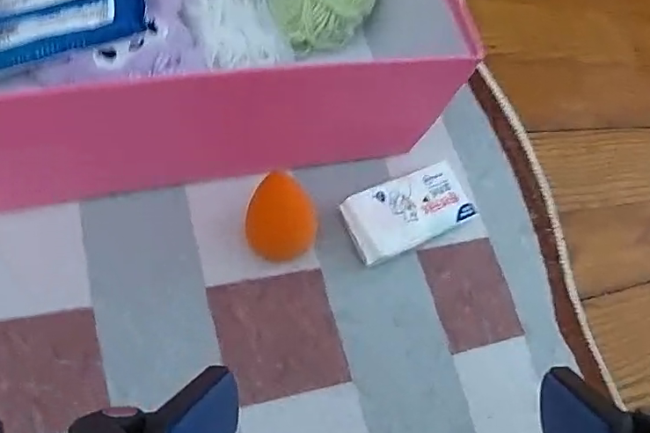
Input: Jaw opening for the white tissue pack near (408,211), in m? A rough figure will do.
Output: 0.04 metres.
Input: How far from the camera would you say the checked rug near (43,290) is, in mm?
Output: 327 millimetres.
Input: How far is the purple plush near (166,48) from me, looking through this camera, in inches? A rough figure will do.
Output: 15 inches.
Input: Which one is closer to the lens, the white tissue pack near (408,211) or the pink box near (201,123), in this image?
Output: The pink box.
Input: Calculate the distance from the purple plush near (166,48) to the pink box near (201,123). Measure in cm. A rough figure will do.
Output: 8 centimetres.
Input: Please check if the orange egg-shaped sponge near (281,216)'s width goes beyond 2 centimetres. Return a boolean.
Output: True
